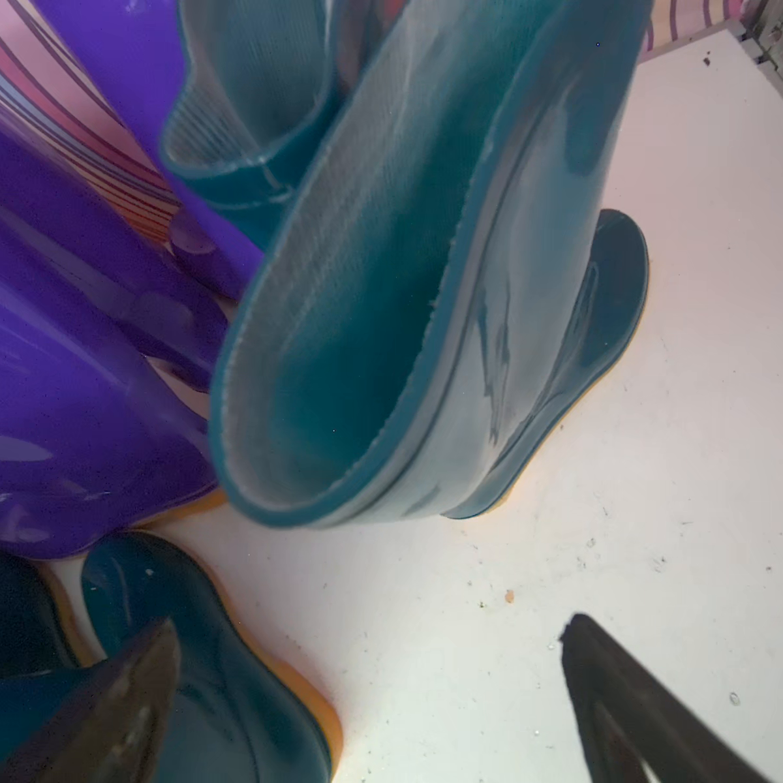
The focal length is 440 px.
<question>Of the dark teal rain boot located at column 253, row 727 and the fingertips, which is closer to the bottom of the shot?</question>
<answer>the dark teal rain boot located at column 253, row 727</answer>
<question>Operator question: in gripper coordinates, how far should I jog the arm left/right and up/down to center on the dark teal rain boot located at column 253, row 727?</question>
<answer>70mm to the left and 186mm down</answer>
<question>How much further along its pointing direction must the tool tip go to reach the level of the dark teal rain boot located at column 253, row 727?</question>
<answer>82mm</answer>
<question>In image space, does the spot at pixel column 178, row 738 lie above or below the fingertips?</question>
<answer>below</answer>
